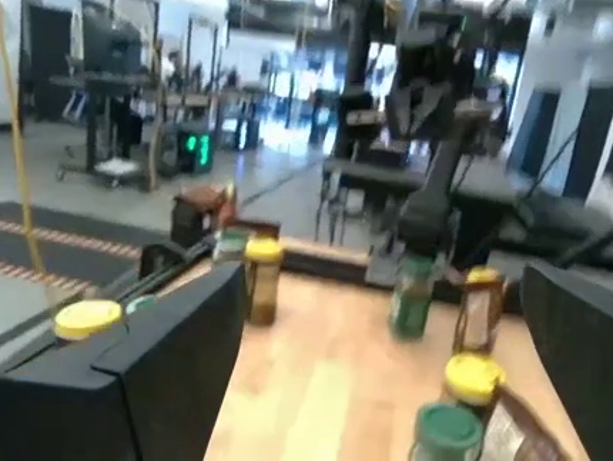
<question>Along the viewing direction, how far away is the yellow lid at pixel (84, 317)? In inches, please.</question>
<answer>14.5in.</answer>
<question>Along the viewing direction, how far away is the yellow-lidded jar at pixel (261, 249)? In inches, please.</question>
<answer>23.2in.</answer>
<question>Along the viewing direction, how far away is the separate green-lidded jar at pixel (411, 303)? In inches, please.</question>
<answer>24.0in.</answer>
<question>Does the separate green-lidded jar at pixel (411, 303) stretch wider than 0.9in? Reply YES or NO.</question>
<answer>YES.</answer>
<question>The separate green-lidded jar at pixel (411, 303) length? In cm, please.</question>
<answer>11.1cm.</answer>
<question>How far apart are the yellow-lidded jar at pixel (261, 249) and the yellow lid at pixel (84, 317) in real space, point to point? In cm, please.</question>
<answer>24.7cm.</answer>
